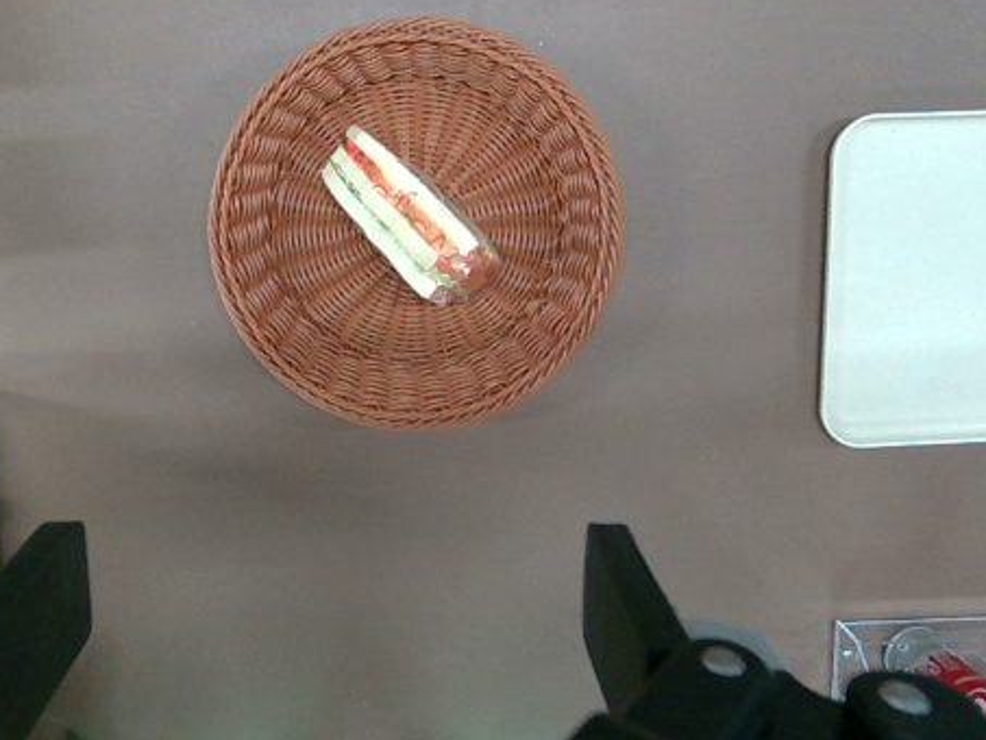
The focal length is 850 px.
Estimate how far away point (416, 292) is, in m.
0.592
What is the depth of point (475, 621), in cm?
67.5
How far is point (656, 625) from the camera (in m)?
0.111
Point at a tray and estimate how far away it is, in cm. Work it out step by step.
Position in the image: (958, 329)
Edges: (958, 114), (958, 440)
Span in the image = 440 - 114 = 326 px
Physical span ≈ 25.3 cm
Depth = focal length · physical span / span in the image = 850 · 25.3 / 326 = 66.0 cm
